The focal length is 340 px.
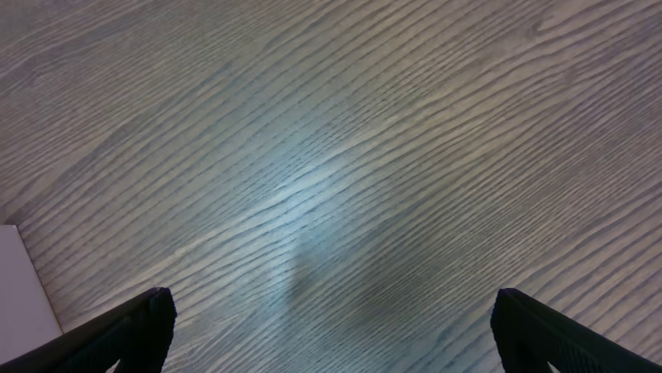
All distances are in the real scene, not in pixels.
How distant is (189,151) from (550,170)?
0.993 feet

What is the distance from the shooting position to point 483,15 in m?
0.298

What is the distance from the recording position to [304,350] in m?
0.258

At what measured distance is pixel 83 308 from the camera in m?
0.266

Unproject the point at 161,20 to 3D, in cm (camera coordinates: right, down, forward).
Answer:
(-15.1, -15.0, 30.3)

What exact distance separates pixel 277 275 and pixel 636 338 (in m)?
0.281

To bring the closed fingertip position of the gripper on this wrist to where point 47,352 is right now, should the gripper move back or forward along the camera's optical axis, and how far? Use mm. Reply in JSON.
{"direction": "back", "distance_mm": 35}

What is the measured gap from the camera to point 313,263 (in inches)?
10.56

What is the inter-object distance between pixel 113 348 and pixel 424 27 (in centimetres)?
31.5

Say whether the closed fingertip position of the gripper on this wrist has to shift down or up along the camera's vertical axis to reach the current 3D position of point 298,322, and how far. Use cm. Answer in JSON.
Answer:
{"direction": "down", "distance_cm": 7.3}

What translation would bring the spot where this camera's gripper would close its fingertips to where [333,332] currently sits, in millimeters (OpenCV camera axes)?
(4, 79, 165)

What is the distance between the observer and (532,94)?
0.286 meters

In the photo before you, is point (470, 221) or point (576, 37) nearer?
point (470, 221)

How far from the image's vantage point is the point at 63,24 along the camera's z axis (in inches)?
11.98

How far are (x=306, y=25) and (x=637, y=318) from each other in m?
0.359

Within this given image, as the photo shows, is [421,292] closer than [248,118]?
Yes

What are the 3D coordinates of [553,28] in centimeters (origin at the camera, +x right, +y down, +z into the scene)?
(20.0, -13.9, 29.5)

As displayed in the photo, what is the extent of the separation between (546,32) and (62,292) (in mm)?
465

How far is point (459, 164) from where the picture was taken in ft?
0.913

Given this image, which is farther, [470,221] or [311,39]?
[311,39]

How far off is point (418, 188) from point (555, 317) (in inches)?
8.13

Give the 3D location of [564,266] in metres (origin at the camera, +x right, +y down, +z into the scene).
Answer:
(0.188, 0.065, 0.265)

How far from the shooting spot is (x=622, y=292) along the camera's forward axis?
0.855 ft

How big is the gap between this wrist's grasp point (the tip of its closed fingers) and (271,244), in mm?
183

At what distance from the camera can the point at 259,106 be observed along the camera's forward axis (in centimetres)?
28.9
